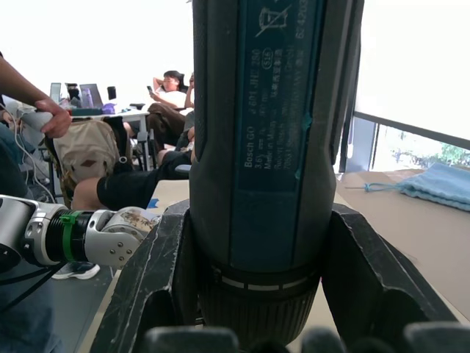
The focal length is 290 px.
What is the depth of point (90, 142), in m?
1.206
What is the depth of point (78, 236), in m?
0.314
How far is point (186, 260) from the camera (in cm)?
6.8
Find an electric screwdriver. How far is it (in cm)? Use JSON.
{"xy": [273, 59], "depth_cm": 5.6}
